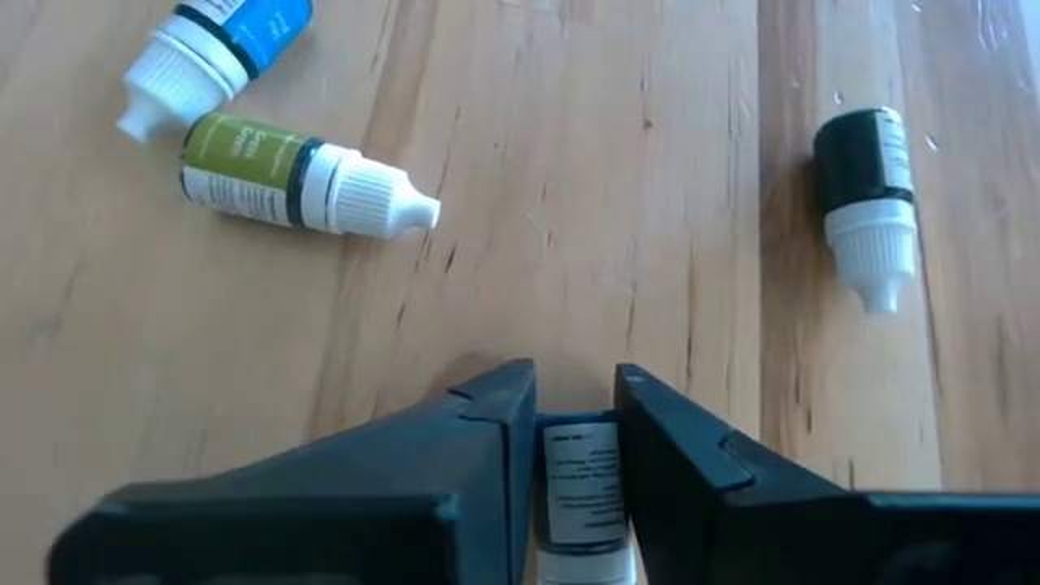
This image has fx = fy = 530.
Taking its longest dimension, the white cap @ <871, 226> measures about 1.0 inches.
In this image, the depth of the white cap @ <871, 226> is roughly 4.5 inches.
